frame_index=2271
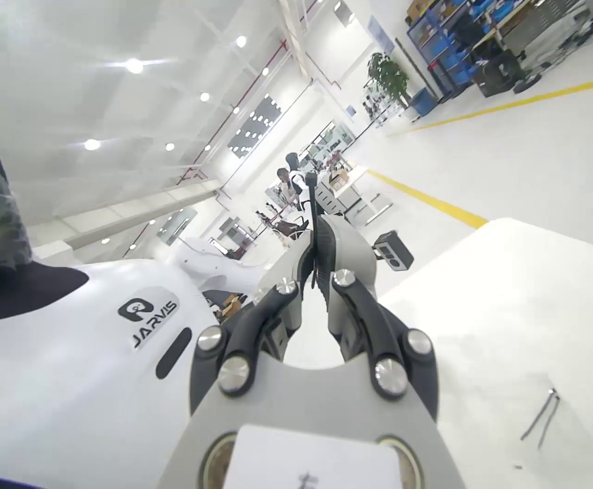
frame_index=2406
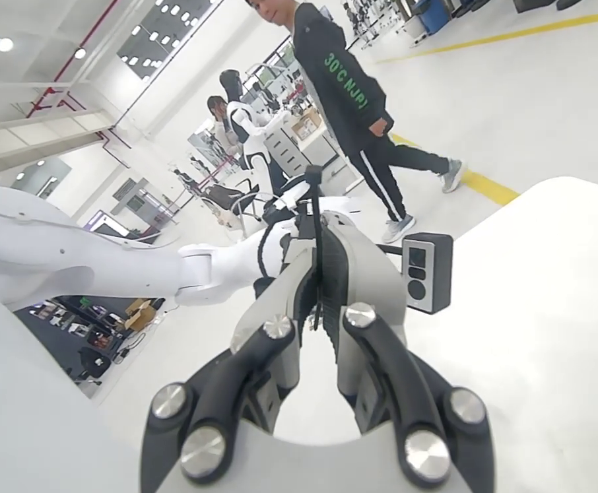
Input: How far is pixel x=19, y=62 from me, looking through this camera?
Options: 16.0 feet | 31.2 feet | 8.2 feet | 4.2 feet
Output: 16.0 feet
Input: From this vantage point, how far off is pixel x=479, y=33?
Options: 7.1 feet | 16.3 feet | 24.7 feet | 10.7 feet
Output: 10.7 feet
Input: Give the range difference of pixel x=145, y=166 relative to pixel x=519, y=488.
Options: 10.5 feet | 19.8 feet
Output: 19.8 feet
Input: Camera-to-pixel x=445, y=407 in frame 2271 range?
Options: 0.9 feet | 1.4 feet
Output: 1.4 feet
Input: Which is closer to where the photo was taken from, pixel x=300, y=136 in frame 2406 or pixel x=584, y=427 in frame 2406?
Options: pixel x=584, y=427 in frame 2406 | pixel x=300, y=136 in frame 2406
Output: pixel x=584, y=427 in frame 2406
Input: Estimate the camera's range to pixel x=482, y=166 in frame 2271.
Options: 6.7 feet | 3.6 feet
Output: 6.7 feet
